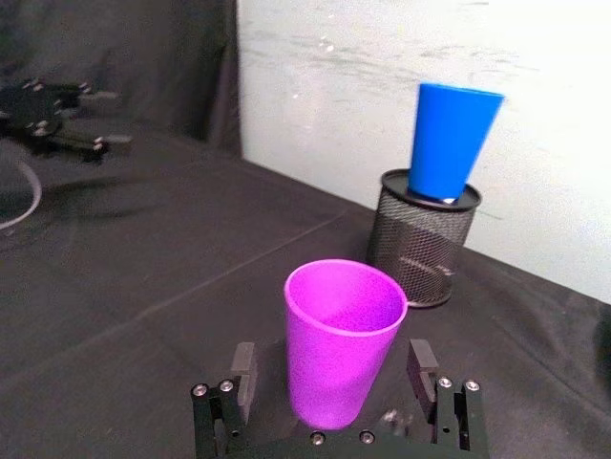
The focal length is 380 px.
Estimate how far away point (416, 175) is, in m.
0.302
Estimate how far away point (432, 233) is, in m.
0.292
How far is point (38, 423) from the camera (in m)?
0.194
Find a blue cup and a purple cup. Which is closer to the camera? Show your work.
Blue cup: at (454, 117), depth ≈ 26.5 cm
Purple cup: at (347, 310), depth ≈ 23.3 cm
Depths: 23.3 < 26.5
Closer: purple cup
